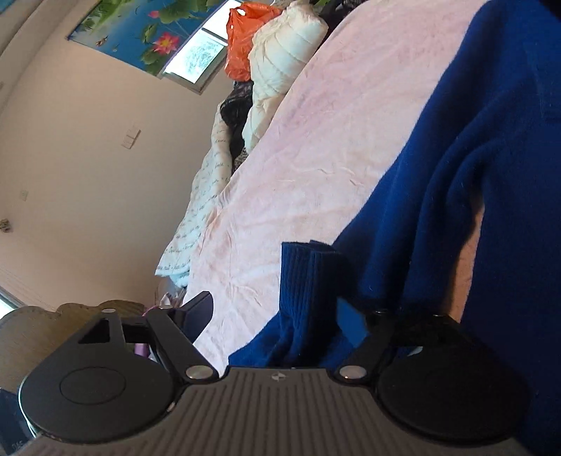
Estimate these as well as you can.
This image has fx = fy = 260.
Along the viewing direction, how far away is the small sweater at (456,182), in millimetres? Close to 110 millimetres.
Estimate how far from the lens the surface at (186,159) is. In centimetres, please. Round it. I'd say 190 centimetres.
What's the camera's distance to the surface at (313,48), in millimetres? Maybe 564 millimetres.
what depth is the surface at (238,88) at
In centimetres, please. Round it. It's 93 centimetres away.
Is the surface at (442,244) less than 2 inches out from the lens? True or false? false
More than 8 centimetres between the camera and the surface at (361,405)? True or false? false
